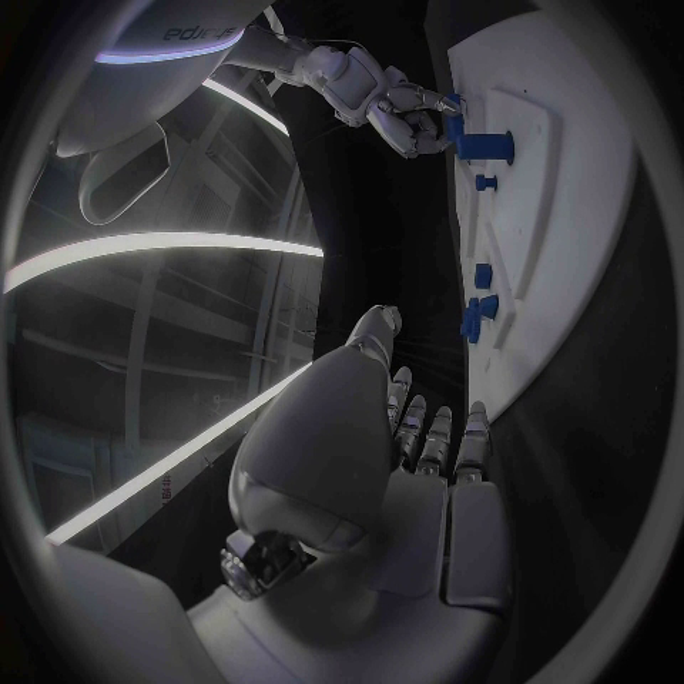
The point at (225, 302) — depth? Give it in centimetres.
209.5
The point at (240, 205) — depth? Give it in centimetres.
237.4
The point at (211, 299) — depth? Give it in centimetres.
193.2
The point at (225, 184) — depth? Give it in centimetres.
211.0
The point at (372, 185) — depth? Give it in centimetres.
118.9
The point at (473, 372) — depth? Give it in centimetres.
24.1
